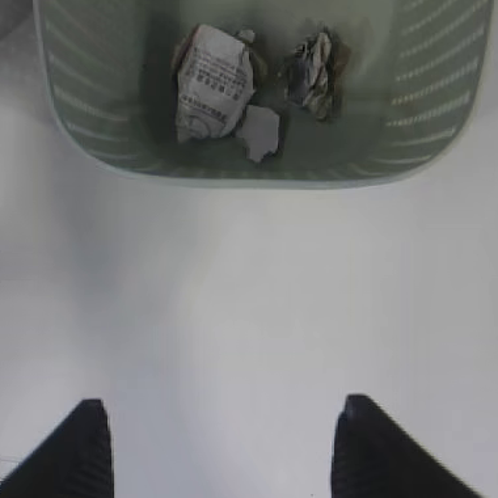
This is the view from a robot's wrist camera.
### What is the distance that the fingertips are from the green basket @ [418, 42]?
224 mm in a straight line.

